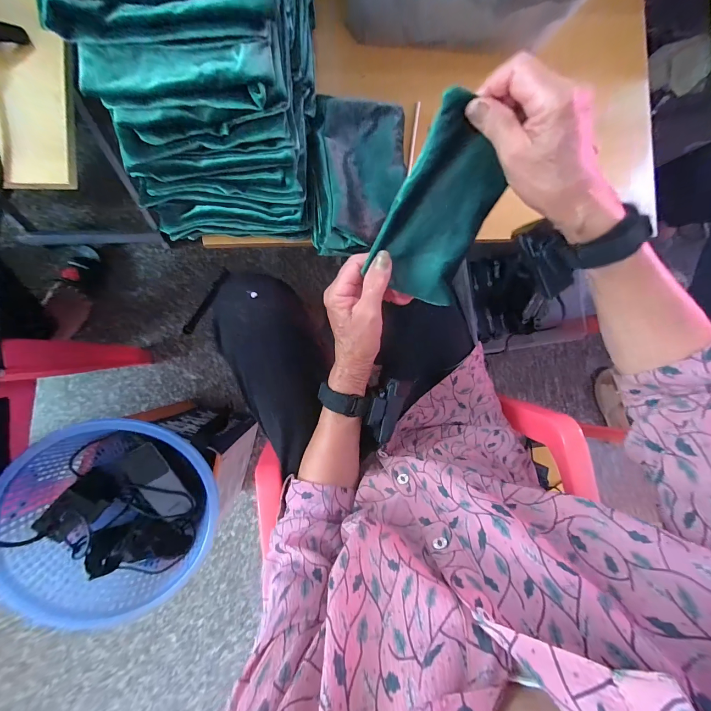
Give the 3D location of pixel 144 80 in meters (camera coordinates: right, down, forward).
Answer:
(-0.182, -0.237, 0.275)

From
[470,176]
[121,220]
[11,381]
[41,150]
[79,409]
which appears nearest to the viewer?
[470,176]

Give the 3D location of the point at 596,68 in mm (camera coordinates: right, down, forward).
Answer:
(385, -458, 510)

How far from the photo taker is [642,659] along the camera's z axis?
15.6cm

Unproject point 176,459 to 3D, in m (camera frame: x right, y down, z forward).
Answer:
(-0.282, 0.163, 0.504)

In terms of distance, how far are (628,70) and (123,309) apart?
3.583 feet

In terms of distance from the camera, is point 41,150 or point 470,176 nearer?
point 470,176

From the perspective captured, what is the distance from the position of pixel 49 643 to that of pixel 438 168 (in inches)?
50.04

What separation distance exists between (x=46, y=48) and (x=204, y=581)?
3.378 feet

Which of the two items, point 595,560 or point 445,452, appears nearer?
point 595,560

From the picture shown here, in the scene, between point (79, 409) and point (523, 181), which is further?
point (79, 409)

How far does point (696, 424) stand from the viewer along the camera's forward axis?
0.820 feet

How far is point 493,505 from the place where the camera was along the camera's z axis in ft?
0.867

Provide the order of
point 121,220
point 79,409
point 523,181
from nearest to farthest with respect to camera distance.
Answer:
point 523,181 → point 79,409 → point 121,220

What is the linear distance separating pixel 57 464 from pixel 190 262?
550 millimetres

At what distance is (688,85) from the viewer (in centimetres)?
54.0

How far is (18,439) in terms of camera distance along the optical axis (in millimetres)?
516

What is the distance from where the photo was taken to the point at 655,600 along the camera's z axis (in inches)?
7.46

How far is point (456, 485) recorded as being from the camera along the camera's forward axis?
0.302 m

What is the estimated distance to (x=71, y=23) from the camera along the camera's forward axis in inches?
9.92

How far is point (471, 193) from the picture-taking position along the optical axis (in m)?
0.298

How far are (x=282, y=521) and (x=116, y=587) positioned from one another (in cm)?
33.1

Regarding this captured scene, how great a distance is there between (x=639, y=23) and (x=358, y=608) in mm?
774
